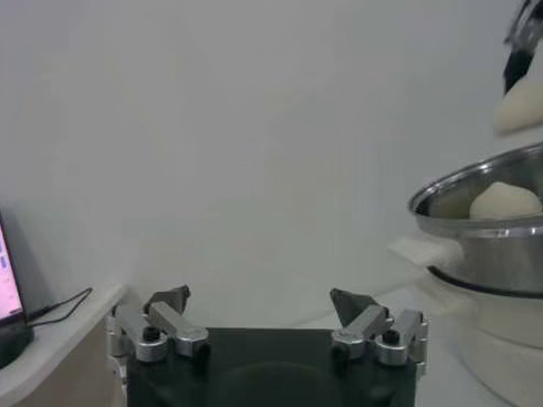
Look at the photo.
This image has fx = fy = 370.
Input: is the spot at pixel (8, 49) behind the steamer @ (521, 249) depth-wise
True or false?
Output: True
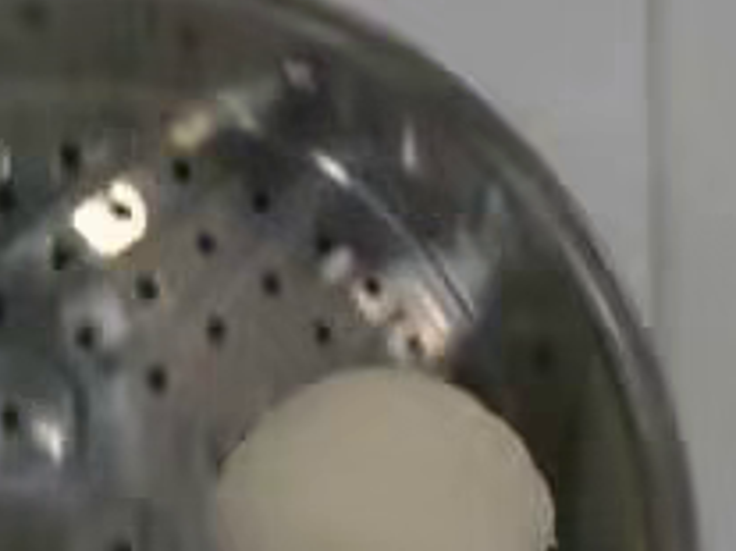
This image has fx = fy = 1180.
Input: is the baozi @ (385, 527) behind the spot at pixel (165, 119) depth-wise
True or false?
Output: False
